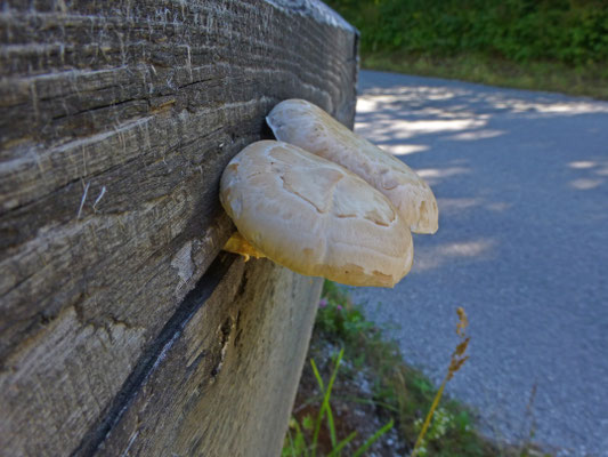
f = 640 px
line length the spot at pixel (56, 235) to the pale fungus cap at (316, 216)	0.126 meters
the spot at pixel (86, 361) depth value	0.204 meters
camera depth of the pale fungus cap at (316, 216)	0.288 meters
